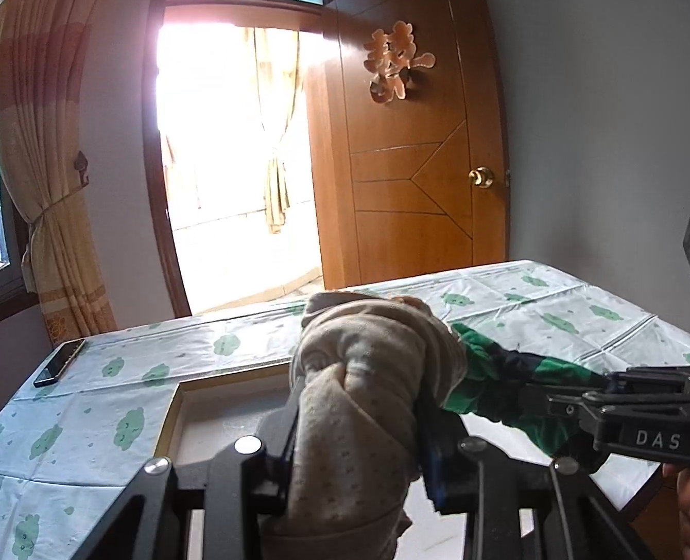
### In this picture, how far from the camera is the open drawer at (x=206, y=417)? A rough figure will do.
Relative to the camera, the open drawer at (x=206, y=417) sits at a depth of 11 inches.

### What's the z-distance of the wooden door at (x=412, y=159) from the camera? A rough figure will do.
In this image, the depth of the wooden door at (x=412, y=159) is roughly 39 inches.

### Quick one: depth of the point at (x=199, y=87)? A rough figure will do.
Relative to the camera, the point at (x=199, y=87) sits at a depth of 80 inches.

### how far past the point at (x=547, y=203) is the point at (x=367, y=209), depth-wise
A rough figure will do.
The point at (x=367, y=209) is farther from the camera than the point at (x=547, y=203) by 19 inches.

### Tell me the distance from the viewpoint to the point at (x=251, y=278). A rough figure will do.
From the viewpoint of this photo, the point at (x=251, y=278) is 109 inches away.

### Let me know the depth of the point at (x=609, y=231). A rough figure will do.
The camera is separated from the point at (x=609, y=231) by 25 inches.

